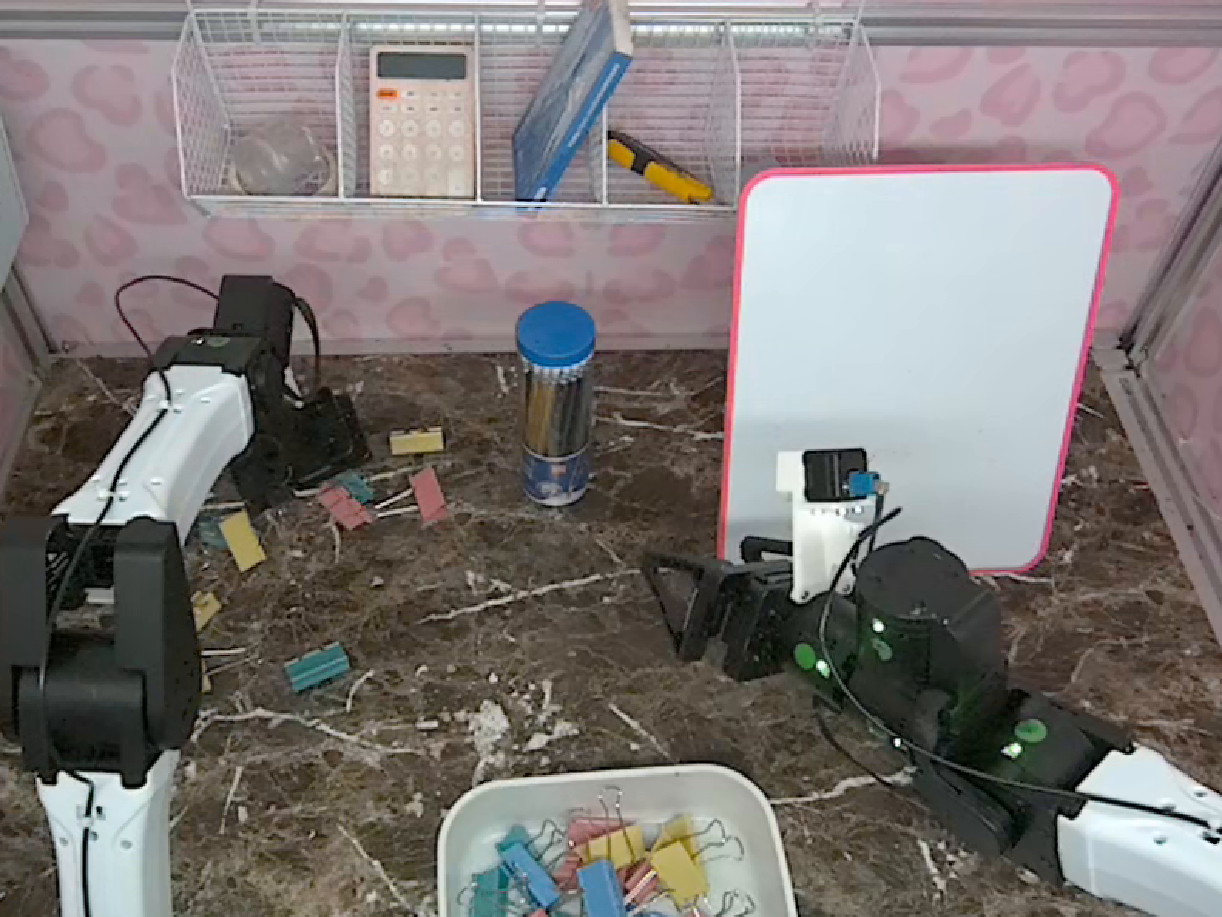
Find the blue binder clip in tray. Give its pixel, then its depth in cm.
(531, 874), 85.0 cm
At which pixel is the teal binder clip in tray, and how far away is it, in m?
(489, 888), 0.852 m
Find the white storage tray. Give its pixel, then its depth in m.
(563, 888), 0.834 m
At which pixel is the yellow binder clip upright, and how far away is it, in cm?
(239, 531), 104.7 cm
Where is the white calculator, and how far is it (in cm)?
(423, 91), 95.6 cm
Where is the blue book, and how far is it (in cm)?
(594, 64), 87.9 cm
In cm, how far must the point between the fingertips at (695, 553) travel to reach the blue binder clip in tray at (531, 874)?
27.5
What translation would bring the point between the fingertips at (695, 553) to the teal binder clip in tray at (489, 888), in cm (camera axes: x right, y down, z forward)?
-14.2, 25.4, 6.8
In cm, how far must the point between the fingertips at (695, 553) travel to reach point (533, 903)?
28.5
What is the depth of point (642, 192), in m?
1.005
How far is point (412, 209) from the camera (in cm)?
96.8
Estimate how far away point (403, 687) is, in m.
0.982
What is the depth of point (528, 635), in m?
1.010
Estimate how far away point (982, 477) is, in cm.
92.7
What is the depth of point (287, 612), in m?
1.028
